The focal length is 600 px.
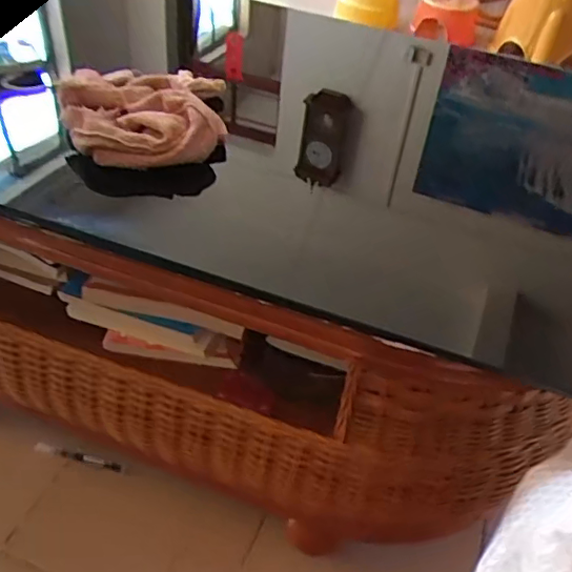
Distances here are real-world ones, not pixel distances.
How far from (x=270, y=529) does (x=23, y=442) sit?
390mm

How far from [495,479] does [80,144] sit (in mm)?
531

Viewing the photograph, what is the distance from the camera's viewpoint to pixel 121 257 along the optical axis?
48.6cm

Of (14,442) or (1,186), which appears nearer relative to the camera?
(14,442)

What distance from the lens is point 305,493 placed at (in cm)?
65.9

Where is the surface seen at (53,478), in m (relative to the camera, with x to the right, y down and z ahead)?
(-0.335, 0.277, 0.858)

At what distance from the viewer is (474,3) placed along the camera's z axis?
2395 mm

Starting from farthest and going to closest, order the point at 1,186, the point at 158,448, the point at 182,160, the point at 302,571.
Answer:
the point at 1,186, the point at 302,571, the point at 158,448, the point at 182,160

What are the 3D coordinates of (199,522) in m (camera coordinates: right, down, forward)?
(-0.122, 0.332, 0.840)

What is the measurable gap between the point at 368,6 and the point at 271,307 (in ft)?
6.76

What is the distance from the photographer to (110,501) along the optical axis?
33.10 inches

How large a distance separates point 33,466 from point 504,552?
70.9 cm

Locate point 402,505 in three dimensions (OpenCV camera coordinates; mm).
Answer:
(125, 235, 641)

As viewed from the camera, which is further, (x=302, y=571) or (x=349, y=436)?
(x=302, y=571)

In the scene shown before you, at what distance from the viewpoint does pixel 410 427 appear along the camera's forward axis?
1.922 ft

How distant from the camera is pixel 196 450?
0.67m

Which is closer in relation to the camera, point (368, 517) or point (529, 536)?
point (529, 536)

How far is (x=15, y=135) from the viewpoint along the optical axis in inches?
90.34

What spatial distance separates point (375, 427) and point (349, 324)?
19.1 cm

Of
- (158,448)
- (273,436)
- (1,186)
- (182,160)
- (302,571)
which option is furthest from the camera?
(1,186)

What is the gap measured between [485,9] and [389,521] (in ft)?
7.61

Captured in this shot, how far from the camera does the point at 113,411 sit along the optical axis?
0.69 metres

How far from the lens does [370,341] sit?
444 millimetres
